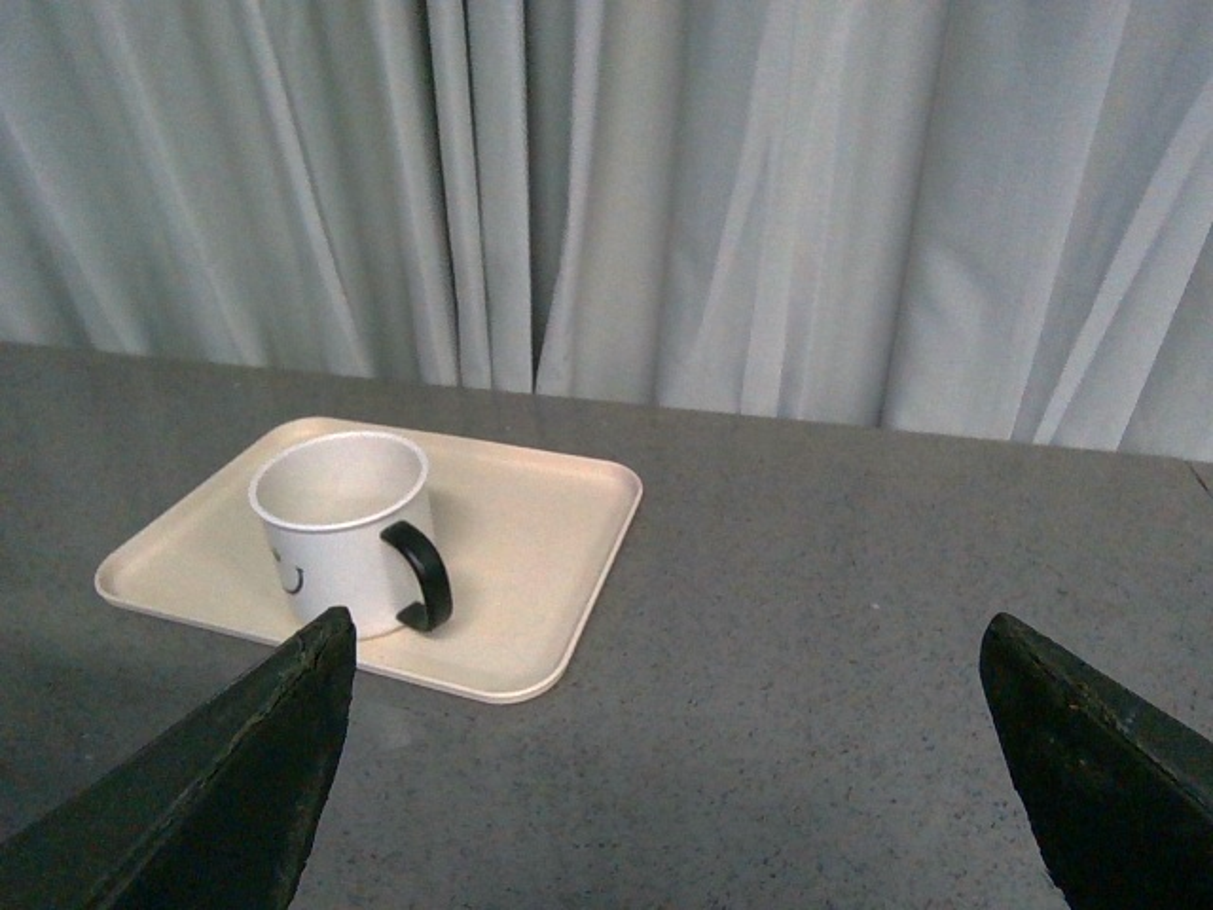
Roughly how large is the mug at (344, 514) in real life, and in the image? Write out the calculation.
True size ≈ 12.1 cm
Edge pixels: (330, 434), (366, 637)
Size in the image = √((366 − 330)² + (637 − 434)²) = 206 px
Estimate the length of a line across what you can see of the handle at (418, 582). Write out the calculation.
True size ≈ 5.9 cm
Edge pixels: (406, 522), (429, 629)
Size in the image = √((429 − 406)² + (629 − 522)²) = 109 px
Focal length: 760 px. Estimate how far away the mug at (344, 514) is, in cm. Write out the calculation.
Depth = focal length × true size / size in the image = 760 × 12.1 / 206 = 44.6 cm
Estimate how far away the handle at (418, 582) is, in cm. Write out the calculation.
Depth = focal length × true size / size in the image = 760 × 5.9 / 109 = 41.1 cm
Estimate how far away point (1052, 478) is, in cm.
55.8
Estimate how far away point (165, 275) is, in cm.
71.9
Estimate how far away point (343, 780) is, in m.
0.35
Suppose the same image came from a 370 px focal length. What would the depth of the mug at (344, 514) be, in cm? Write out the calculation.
Depth = focal length × true size / size in the image = 370 × 12.1 / 206 = 21.7 cm
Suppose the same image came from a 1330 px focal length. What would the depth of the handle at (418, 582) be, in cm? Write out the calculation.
Depth = focal length × true size / size in the image = 1330 × 5.9 / 109 = 72.0 cm
